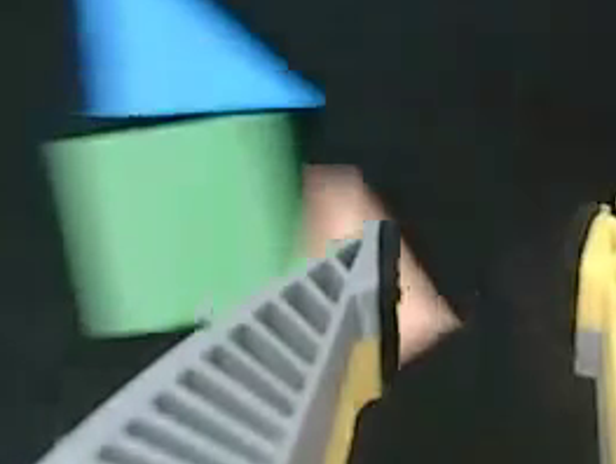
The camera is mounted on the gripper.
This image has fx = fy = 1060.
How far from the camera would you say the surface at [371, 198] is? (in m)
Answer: Approx. 0.198 meters
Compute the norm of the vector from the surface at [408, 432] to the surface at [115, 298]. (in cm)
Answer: Approx. 5.9 centimeters
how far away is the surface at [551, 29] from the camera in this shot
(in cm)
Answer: Approx. 19.4 centimeters
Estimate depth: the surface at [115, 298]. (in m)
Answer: Approx. 0.193 meters
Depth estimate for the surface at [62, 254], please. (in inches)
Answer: Approx. 7.9 inches
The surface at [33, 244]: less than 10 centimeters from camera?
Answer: No
